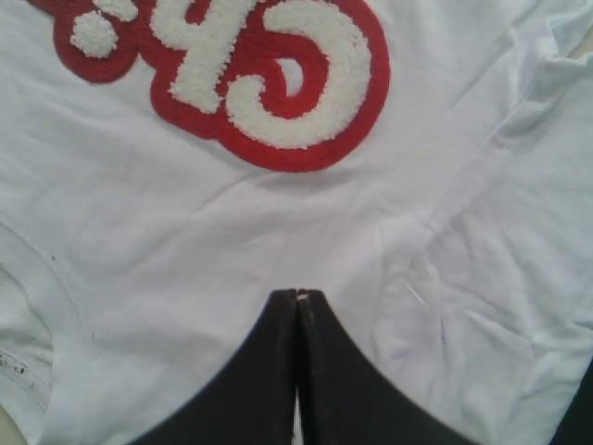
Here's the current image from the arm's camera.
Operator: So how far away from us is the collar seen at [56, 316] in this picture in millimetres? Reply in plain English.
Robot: Seen from the camera, the collar seen at [56, 316] lies at a depth of 220 millimetres.
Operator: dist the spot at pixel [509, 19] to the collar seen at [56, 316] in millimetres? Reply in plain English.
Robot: A straight line from the spot at pixel [509, 19] to the collar seen at [56, 316] would be 250 millimetres long.
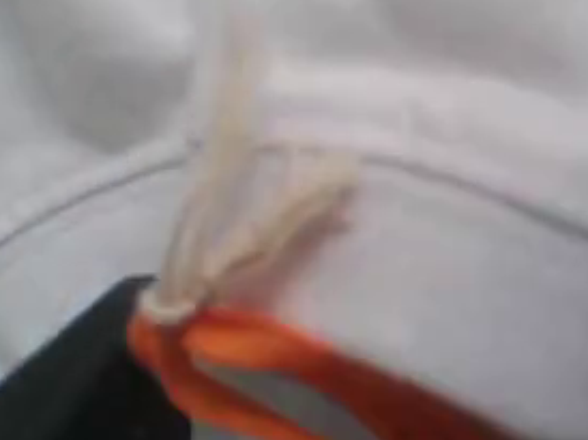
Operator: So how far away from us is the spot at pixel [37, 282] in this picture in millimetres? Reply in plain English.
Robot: Seen from the camera, the spot at pixel [37, 282] lies at a depth of 143 millimetres.
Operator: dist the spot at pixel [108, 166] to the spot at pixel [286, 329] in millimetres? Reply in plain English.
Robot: A straight line from the spot at pixel [108, 166] to the spot at pixel [286, 329] would be 54 millimetres long.
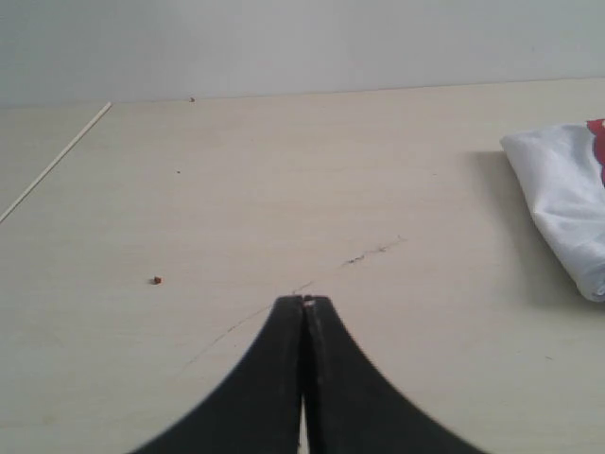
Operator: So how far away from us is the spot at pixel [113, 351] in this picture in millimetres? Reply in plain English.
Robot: Seen from the camera, the spot at pixel [113, 351] lies at a depth of 328 millimetres.
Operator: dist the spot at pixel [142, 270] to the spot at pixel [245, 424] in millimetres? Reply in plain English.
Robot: A straight line from the spot at pixel [142, 270] to the spot at pixel [245, 424] would be 353 millimetres long.
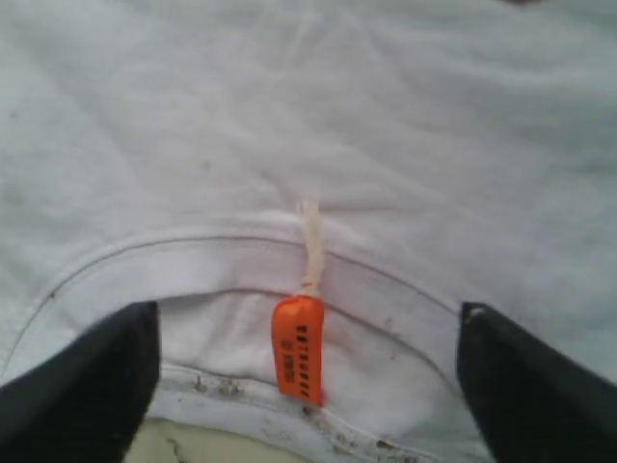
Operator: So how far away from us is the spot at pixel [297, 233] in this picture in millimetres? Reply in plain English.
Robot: Seen from the camera, the spot at pixel [297, 233] lies at a depth of 143 millimetres.
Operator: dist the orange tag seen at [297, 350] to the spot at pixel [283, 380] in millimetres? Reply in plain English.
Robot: A straight line from the orange tag seen at [297, 350] to the spot at pixel [283, 380] would be 18 millimetres long.
